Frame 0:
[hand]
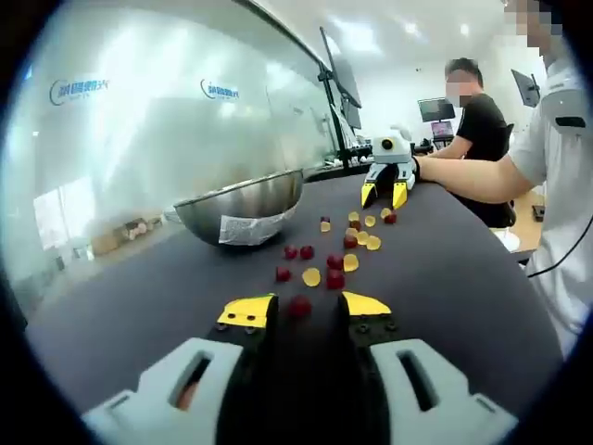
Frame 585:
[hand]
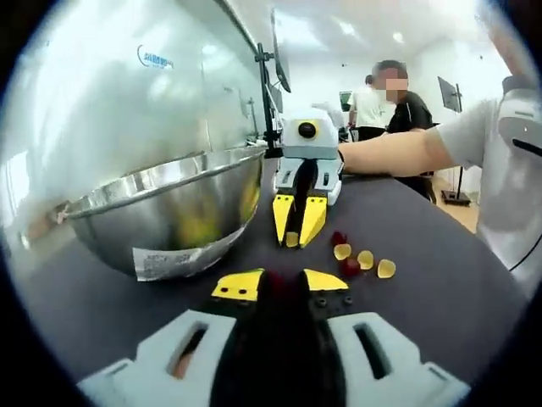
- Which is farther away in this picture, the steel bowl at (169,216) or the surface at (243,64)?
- The surface at (243,64)
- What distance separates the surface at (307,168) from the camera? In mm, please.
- Roughly 258 millimetres
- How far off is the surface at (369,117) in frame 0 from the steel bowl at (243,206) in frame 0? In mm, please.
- Roughly 3543 millimetres
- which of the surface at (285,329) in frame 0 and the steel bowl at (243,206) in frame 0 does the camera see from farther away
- The steel bowl at (243,206) in frame 0
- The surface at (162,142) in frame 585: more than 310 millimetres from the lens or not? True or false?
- True
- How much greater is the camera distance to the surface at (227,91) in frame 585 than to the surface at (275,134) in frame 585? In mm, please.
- Roughly 173 millimetres
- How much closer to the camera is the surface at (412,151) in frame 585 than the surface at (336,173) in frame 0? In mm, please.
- 1020 millimetres
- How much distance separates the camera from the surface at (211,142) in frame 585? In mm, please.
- Roughly 1075 millimetres
